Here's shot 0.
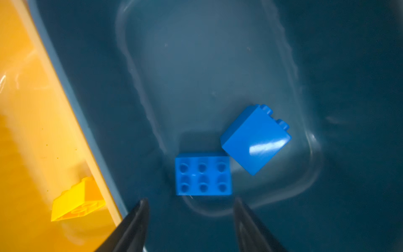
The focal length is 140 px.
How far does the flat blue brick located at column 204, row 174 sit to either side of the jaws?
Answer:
right: 0.5 in
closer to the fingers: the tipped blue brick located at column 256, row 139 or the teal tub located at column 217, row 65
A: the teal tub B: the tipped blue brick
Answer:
B: the tipped blue brick
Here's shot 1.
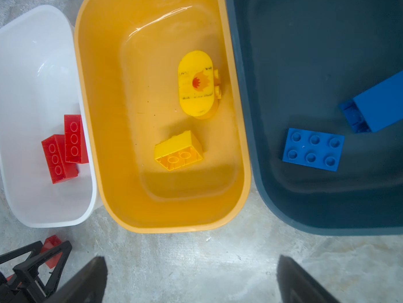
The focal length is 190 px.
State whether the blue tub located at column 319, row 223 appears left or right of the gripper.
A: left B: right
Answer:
B: right
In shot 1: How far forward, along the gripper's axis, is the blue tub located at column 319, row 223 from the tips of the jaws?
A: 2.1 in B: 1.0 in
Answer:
A: 2.1 in
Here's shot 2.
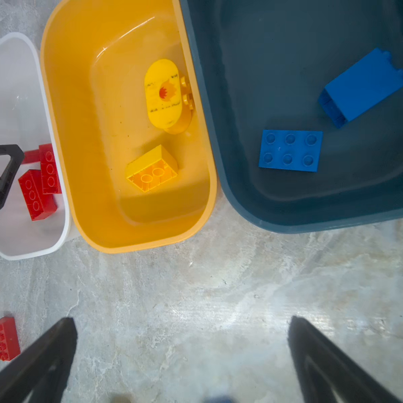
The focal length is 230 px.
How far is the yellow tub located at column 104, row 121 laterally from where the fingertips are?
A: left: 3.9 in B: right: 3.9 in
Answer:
A: left: 3.9 in
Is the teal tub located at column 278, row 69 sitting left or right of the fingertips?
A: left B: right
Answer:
B: right
